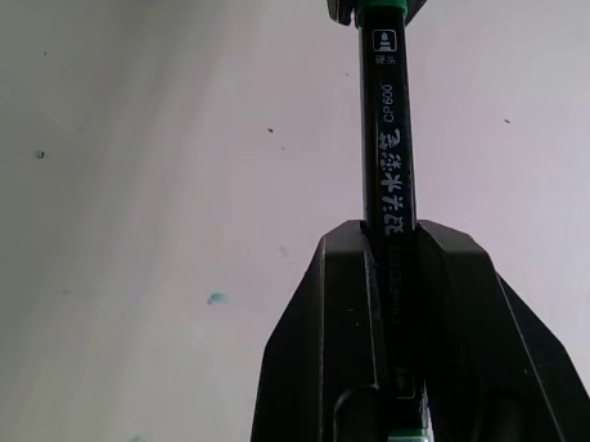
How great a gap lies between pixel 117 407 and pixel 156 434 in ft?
0.039

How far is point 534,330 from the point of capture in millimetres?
64

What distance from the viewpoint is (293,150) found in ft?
0.469

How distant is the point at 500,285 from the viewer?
0.069 metres

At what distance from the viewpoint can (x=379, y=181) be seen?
0.089 metres

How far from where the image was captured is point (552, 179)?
184mm

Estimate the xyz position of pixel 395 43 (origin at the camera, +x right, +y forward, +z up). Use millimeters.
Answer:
(19, 95, 34)

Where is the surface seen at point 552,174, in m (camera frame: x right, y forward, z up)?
(0.096, 0.184, 0.017)

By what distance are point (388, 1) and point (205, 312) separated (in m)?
0.086

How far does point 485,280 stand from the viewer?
0.070 meters

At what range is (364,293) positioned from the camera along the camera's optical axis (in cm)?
7.1

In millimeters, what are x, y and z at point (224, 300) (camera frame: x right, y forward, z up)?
(-18, 135, -21)

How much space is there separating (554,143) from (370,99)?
0.125 metres

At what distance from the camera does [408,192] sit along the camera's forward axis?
0.089 m

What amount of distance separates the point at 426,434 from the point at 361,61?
0.068 meters

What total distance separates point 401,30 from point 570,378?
67 mm

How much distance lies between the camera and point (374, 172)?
9.0cm
